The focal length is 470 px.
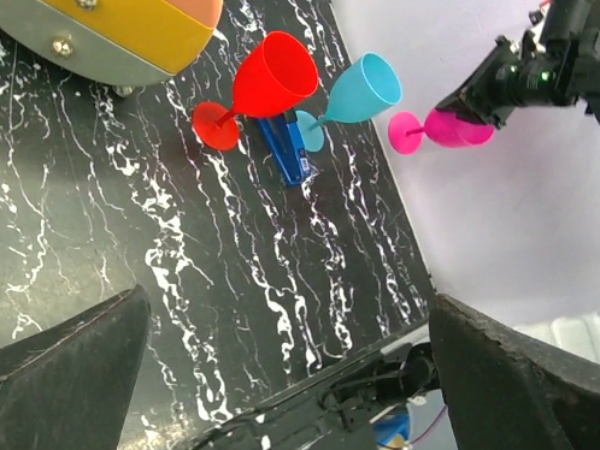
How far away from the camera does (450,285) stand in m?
0.92

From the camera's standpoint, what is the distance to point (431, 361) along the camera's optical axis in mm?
614

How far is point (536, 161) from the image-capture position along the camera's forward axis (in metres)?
0.78

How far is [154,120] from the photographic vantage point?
601 millimetres

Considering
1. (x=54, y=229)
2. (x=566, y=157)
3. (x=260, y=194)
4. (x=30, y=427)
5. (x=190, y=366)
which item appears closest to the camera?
(x=30, y=427)

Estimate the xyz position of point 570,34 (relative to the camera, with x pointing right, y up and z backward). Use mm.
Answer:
(288, 203, -509)

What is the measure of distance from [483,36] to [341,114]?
31.6 cm

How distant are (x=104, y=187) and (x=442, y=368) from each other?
0.48 metres

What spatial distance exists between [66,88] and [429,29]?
0.65 metres

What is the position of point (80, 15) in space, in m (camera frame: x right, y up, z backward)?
(-0.213, 0.203, -0.456)

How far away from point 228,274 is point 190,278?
0.05m

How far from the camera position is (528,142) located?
785 mm

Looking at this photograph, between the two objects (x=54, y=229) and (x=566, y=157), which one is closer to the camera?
(x=54, y=229)

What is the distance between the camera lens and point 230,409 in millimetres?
540

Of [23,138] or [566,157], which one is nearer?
[23,138]

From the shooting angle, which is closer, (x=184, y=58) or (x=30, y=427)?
(x=30, y=427)

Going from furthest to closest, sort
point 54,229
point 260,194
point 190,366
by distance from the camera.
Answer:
point 260,194 > point 190,366 > point 54,229

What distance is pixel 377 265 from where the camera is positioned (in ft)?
2.63

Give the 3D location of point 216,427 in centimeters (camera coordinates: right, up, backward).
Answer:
(-9.5, -22.9, -52.2)

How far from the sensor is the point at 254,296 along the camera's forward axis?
61.4 cm

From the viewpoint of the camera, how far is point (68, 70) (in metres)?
0.54

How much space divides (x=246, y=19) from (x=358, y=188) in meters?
0.34

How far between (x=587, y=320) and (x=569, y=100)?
23.9 centimetres
